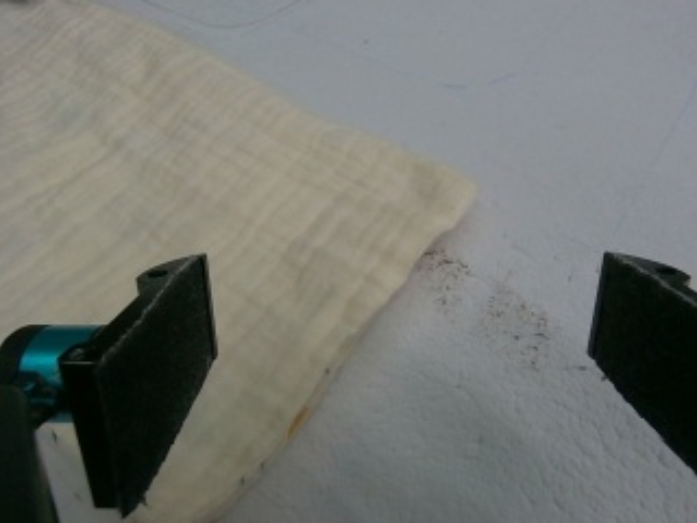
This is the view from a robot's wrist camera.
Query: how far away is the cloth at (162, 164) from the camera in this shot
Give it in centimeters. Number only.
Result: 19.2
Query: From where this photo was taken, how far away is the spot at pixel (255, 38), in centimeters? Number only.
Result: 24.9
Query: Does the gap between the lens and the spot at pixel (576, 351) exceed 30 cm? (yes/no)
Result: No
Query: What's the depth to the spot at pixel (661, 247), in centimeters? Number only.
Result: 16.0
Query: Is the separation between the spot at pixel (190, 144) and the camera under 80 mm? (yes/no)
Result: No
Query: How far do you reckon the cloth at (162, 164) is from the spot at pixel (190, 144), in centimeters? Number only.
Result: 1.5
